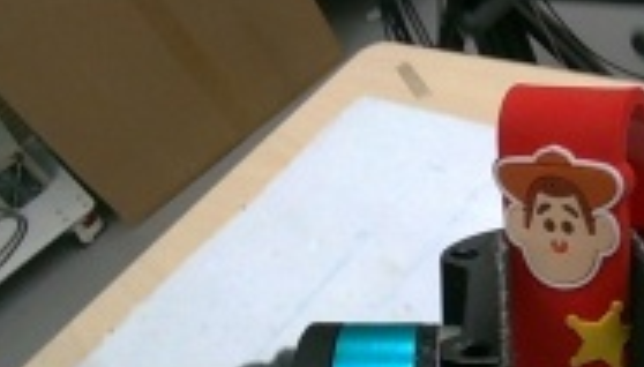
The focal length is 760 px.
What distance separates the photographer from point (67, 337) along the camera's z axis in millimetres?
611

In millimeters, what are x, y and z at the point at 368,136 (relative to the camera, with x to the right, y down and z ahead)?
(37, -35, 582)

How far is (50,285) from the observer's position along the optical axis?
2039mm

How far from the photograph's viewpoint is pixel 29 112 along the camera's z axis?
72.69 inches

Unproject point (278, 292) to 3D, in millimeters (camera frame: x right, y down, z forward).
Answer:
(-26, 71, 500)

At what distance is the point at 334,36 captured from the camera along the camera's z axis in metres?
2.172

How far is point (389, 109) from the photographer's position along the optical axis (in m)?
0.600

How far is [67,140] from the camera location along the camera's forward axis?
6.250 feet

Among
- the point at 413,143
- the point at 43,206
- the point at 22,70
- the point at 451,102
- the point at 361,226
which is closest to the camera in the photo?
the point at 361,226

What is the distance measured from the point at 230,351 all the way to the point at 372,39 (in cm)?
178.3

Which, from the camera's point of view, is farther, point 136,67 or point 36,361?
point 136,67

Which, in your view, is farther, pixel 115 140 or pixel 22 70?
pixel 115 140

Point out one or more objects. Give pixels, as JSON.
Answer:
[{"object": "red strap keychain", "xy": [573, 354]}]

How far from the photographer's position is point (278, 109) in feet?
7.078

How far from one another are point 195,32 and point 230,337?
1.565 meters

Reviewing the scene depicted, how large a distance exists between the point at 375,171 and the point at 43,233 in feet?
5.547

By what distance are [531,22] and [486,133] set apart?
0.983 meters

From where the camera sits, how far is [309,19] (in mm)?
2118
